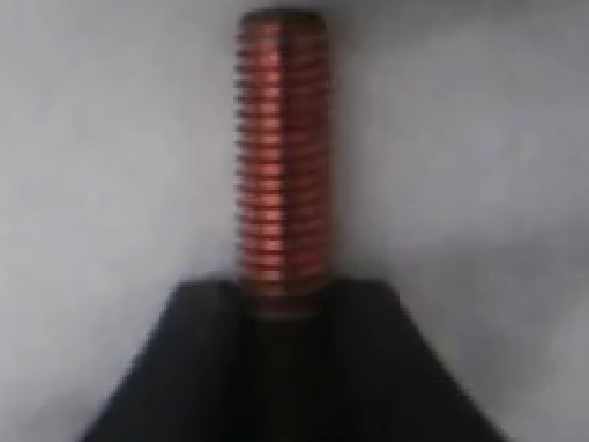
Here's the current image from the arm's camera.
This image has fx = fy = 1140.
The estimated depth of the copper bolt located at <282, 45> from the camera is 11.1 centimeters.
